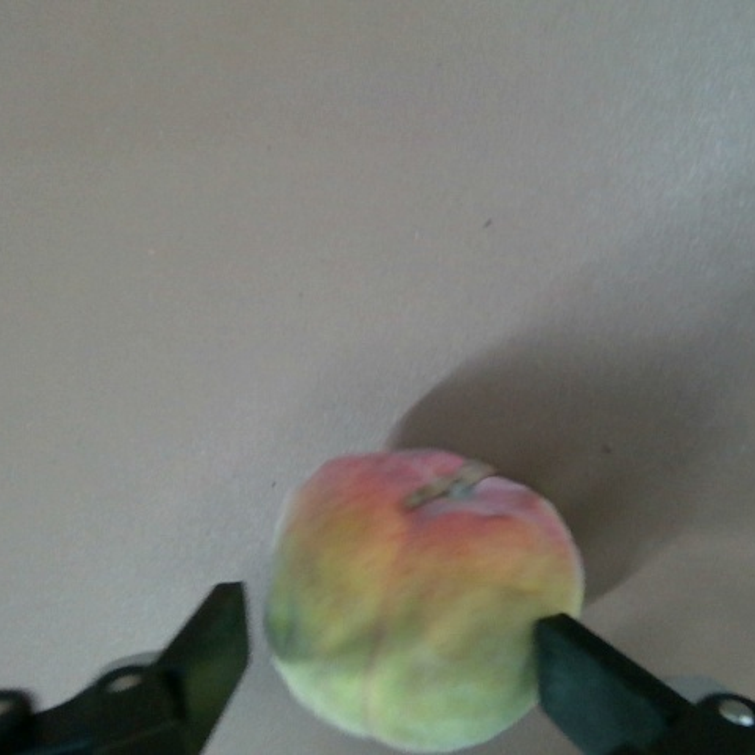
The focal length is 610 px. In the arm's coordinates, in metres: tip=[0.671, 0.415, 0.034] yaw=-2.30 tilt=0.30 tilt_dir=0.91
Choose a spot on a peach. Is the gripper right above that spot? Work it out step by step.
Peach: at (422, 562)
Going straight down, the gripper lands at: (400, 601)
Error right in the picture ≈ 0.016 m
Error up in the picture ≈ 0.027 m
Picture right, in the arm's axes = (cos(yaw), sin(yaw)) = (cos(-2.30), sin(-2.30)) = (-0.666, -0.746)
Picture up, in the arm's axes = (-sin(yaw), cos(yaw)) = (0.746, -0.666)
Move = error right × picture right + error up × picture up = 0.016 × (-0.666, -0.746) + 0.027 × (0.746, -0.666) = (0.009, -0.030) m
Goal = tip + move = (0.671, 0.415) + (0.009, -0.030) = (0.680, 0.385) m
Distance to move = √(0.009² + (-0.030)²) = 0.031 m
Lined up (within 0.02 m)? 0.031 ≥ 0.02, so no
